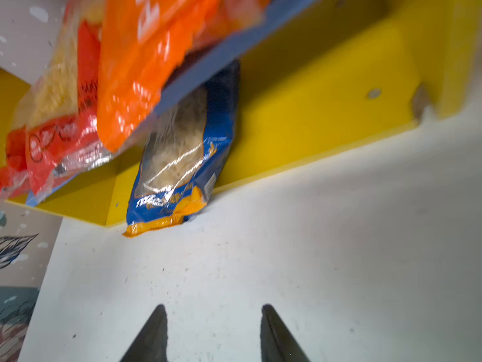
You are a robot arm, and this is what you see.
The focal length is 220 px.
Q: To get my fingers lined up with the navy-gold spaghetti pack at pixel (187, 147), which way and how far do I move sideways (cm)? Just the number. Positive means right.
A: -2.8
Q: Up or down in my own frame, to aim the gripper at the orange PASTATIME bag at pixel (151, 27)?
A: up
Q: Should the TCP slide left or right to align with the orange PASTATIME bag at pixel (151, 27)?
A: left
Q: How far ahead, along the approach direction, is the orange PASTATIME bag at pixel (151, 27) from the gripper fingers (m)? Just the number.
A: 0.048
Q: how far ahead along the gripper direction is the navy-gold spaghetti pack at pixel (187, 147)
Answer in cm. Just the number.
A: 19.5
